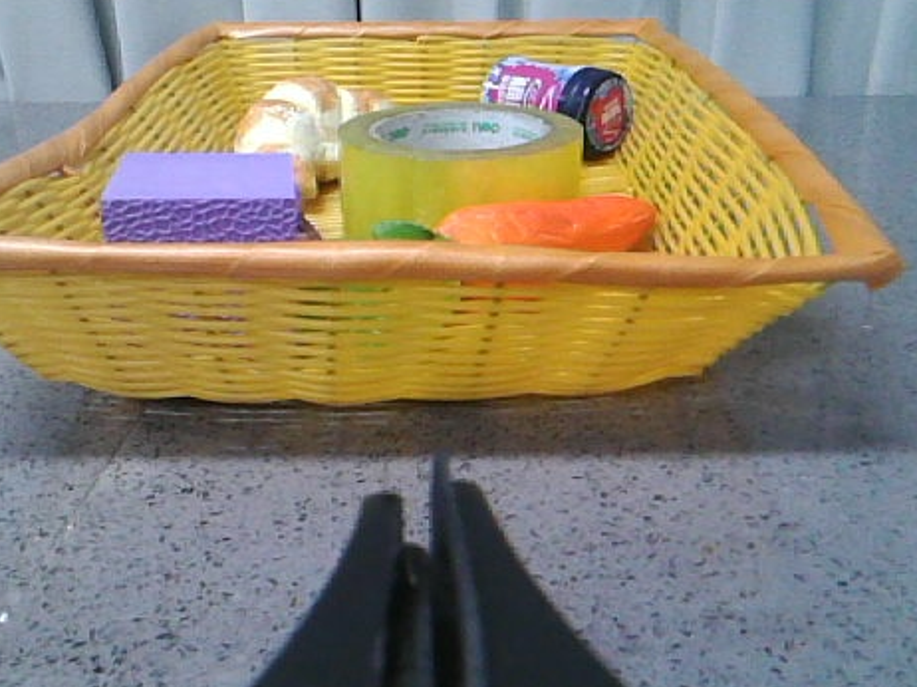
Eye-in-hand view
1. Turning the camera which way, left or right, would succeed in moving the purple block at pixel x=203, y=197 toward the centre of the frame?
left
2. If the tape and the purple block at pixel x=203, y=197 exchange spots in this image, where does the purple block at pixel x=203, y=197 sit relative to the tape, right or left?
right
